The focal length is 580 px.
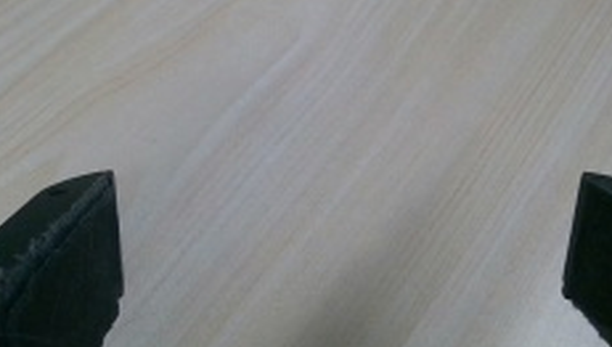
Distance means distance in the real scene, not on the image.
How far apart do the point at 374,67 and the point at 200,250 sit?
84mm

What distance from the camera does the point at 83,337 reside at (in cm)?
8.1

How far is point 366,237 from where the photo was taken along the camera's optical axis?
165 mm

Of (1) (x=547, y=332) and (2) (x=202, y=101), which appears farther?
(2) (x=202, y=101)

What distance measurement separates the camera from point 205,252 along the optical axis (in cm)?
16.0

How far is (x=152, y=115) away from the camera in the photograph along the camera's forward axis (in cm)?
17.8

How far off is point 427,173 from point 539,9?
84 mm

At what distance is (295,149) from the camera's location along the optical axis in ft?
0.577

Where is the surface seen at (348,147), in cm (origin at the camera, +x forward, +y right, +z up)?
(17.8, 1.3, 0.8)

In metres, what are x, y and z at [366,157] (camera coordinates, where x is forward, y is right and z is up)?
(0.176, 0.019, 0.005)

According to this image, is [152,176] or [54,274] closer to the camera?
[54,274]

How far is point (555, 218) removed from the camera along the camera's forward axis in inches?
6.76

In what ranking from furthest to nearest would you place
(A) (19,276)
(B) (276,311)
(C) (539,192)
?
(C) (539,192) → (B) (276,311) → (A) (19,276)

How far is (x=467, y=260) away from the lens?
6.46 inches

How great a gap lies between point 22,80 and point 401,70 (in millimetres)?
123

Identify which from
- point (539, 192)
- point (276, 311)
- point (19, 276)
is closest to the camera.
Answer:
point (19, 276)

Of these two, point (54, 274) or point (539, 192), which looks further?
point (539, 192)

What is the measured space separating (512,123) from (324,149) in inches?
2.45

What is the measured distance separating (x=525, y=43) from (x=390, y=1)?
0.162 feet

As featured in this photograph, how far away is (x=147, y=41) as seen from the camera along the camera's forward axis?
19.1 centimetres

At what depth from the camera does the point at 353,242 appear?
16.4 centimetres

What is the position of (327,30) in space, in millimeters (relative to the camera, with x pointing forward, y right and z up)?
(198, 7, 49)

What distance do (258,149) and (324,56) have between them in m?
0.042
